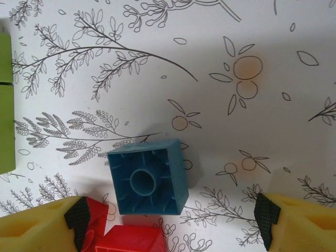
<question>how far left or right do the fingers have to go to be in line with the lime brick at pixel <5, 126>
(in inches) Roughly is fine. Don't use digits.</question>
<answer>Left by five inches.</answer>
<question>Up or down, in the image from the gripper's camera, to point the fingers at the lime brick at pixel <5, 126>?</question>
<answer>Up.</answer>
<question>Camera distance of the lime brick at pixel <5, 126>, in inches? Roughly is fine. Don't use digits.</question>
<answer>Six inches.</answer>
